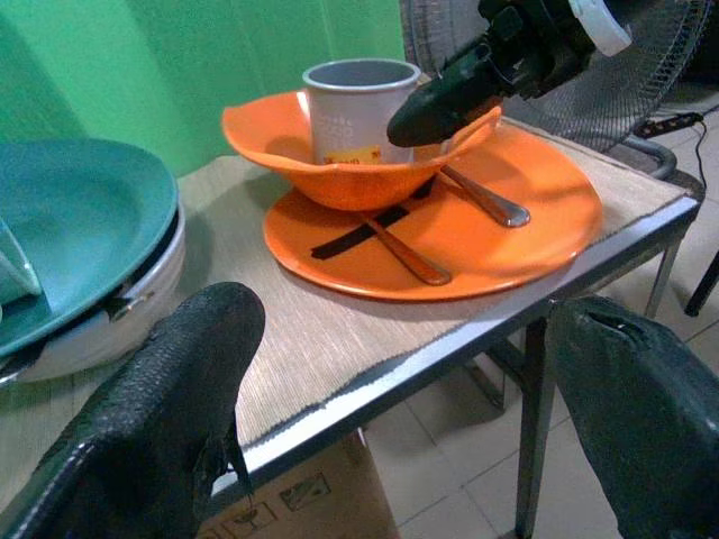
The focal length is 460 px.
[request] how much behind the orange plate at pixel (558, 211) is point (686, 310)
Answer in cm.
[reply] 66.2
[request] Is point (8, 375) further back in the scene than point (607, 338)? Yes or no?
[reply] yes
[request] What's the depth of point (157, 309) in this frame in cm?
[reply] 25.5
[request] Give me the range from the camera to point (487, 82). Answer in cm.
[reply] 21.3
[request] Calculate the distance from point (487, 82) to the orange plate at pixel (558, 211). Answer in cm.
[reply] 11.6
[request] At what distance from the camera does point (667, 518) appear in cm?
[reply] 6.5
[request] What is the distance between the camera and point (209, 404) in cm?
[reply] 7.4
